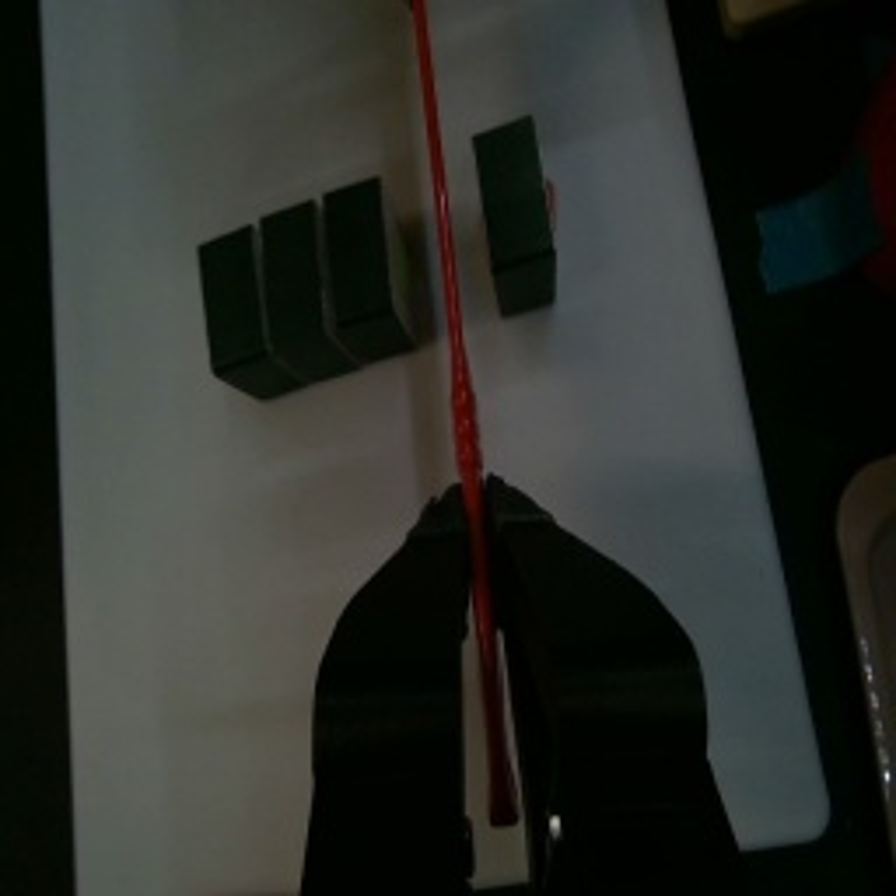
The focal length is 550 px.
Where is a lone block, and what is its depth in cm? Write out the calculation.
Location: (512, 218)
Edge pixels: (488, 221), (547, 212)
Size in the image = sqrt((547 - 488)**2 + (221 - 212)**2) = 60 px
Real size ~ 1.8 cm
Depth = focal length * real size / size in the image = 550 * 1.8 / 60 = 16.5 cm
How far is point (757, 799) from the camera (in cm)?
17.7
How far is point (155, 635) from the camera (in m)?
0.223
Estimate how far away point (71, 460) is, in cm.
23.9
